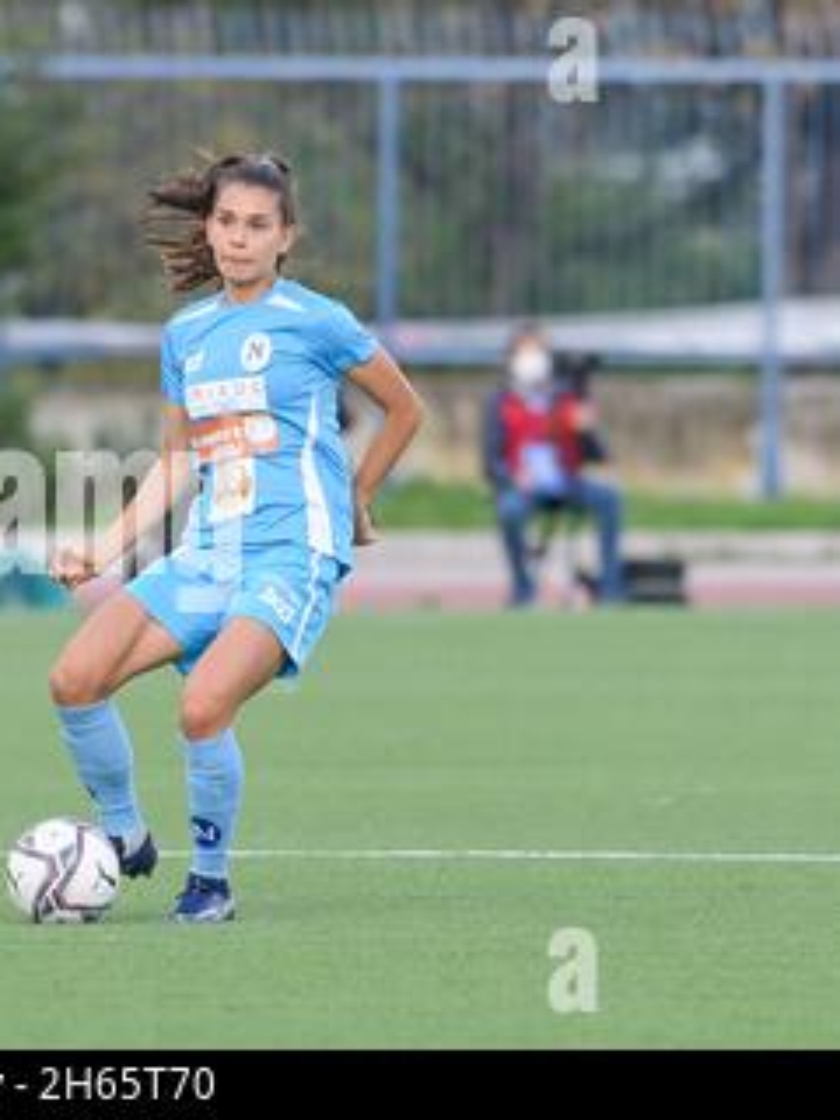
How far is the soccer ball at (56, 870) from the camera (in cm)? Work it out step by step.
Endpoints: (4, 869), (121, 869)
Real size ≈ 29.0 cm
Apparent size = 121 - 4 = 117 px
Focal length ≈ 4800 px
Distance = focal length * real size / apparent size = 4800 * 29.0 / 117 = 1189.7 cm
